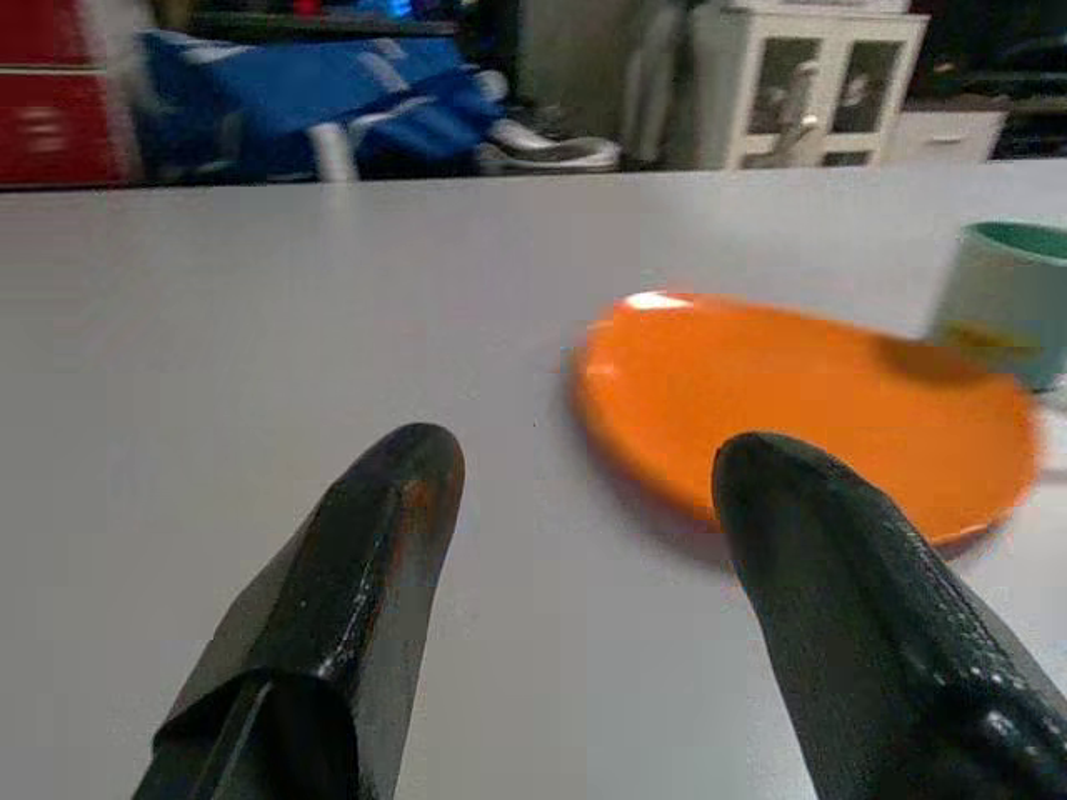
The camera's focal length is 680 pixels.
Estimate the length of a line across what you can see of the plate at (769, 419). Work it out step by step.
True size ≈ 20.8 cm
Edges: (577, 378), (1034, 476)
Apparent size = √((1034 − 577)² + (476 − 378)²) = 467 px
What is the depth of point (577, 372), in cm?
37.2
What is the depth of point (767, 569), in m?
0.09
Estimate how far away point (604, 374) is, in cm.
34.9
